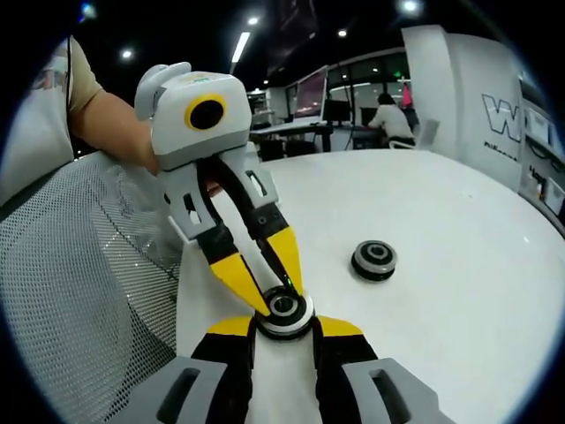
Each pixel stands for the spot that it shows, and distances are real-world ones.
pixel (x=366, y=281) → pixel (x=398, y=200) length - 8.0 inches
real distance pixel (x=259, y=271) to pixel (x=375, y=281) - 4.3 inches
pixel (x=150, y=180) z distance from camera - 9.4 inches
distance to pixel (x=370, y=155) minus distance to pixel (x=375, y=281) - 17.7 inches
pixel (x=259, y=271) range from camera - 7.0 inches
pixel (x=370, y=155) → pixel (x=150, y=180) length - 26.0 inches
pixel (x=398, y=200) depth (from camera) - 11.1 inches
